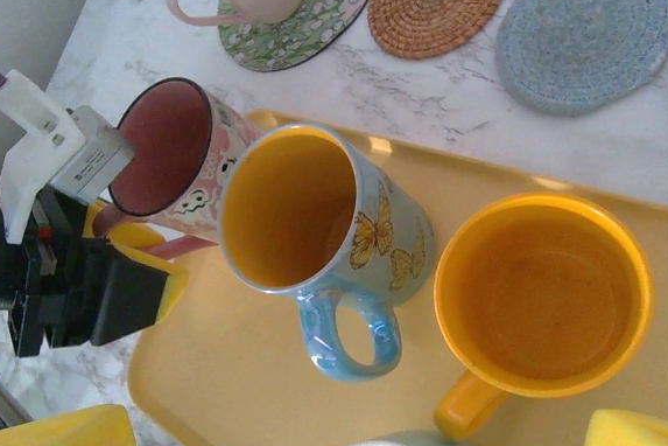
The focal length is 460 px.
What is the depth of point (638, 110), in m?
0.268
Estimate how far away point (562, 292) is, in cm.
25.7
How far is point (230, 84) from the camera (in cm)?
42.9
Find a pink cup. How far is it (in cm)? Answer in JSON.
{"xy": [171, 145], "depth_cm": 30.2}
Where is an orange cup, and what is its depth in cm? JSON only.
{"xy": [543, 291], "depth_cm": 26.1}
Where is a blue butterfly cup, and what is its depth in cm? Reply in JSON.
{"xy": [316, 220], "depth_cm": 31.2}
